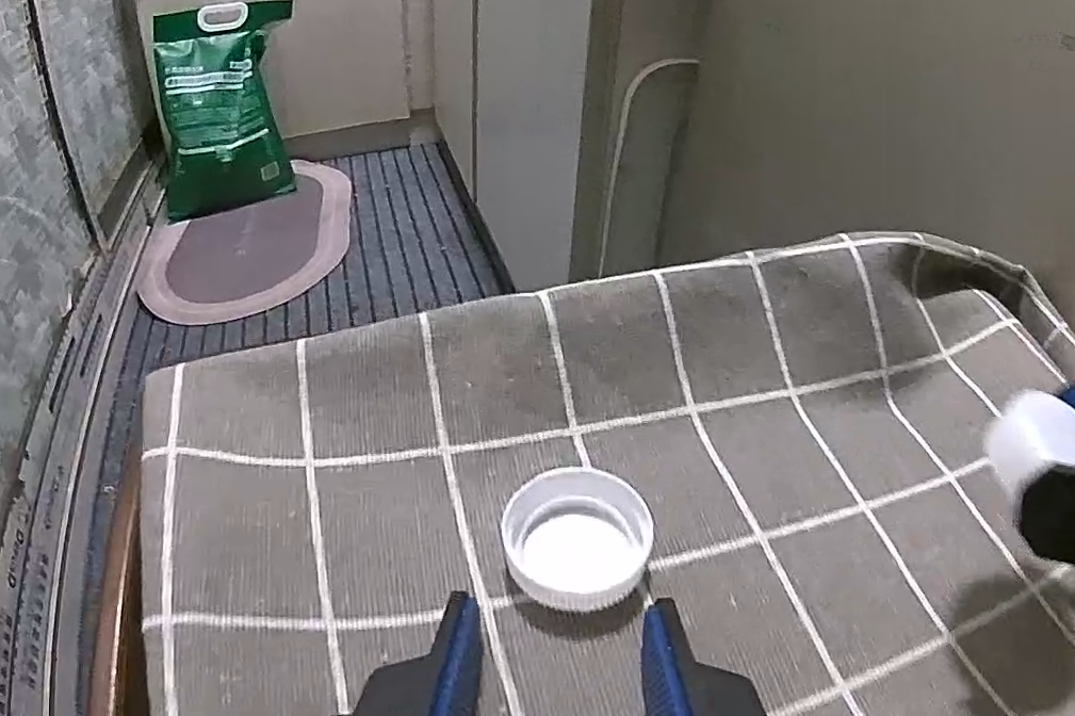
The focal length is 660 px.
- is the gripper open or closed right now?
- it's open
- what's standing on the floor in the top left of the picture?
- it's a green plastic bag with a white carry handle.
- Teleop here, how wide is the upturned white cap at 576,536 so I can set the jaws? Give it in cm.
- 3.3cm
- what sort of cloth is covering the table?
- it's a grey-brown cloth with a grid of white lines.
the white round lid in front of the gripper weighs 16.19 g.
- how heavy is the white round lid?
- it weighs 16.19 g.
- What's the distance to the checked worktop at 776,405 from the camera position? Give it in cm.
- 17.5cm
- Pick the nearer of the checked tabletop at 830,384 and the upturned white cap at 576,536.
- The upturned white cap
